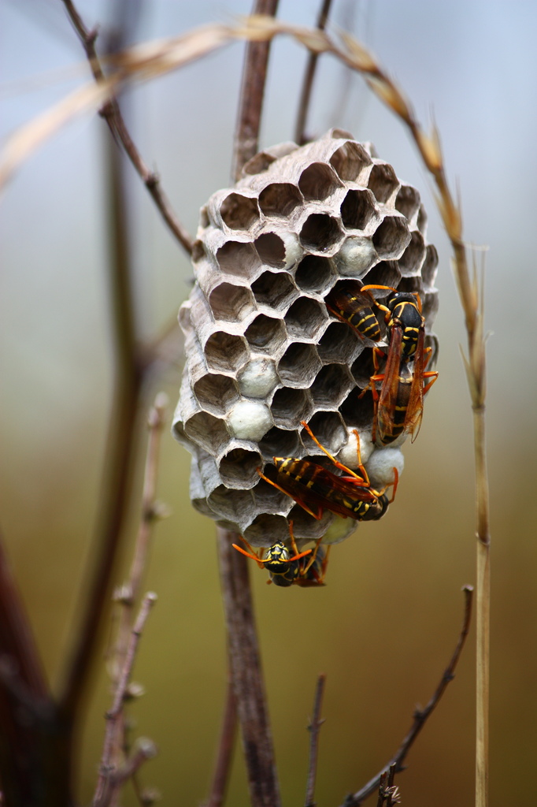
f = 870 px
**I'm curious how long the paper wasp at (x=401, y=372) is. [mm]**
approx. 17 millimetres

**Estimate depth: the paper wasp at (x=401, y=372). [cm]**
approx. 9.9 centimetres

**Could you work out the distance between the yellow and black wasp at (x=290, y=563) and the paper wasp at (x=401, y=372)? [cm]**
approx. 2.5 centimetres

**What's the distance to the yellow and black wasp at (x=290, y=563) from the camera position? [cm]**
approx. 10.0 centimetres

